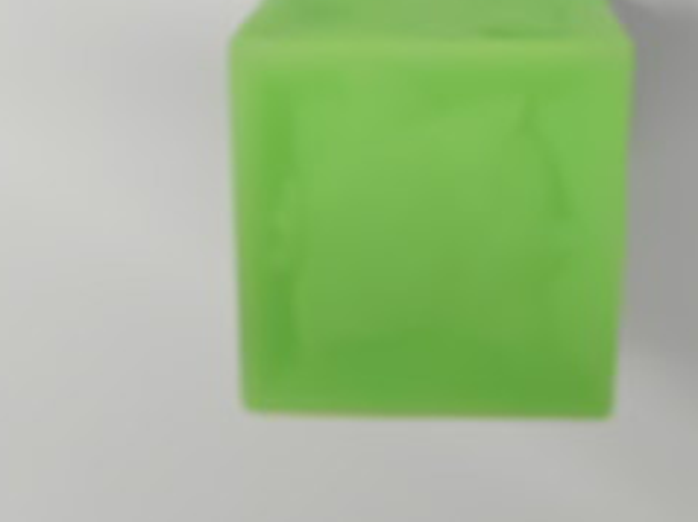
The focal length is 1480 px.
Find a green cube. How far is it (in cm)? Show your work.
Position in the image: (426, 109)
Endpoints: (236, 185), (623, 192)
Apparent size = √((623 − 236)² + (192 − 185)²) = 387 px
Real size ≈ 5.3 cm
Distance from the camera = focal length × real size ÷ apparent size = 1480 × 5.3 ÷ 387 = 20.3 cm
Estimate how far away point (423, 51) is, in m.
0.198
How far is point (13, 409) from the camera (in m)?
0.322
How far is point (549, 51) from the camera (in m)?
0.199
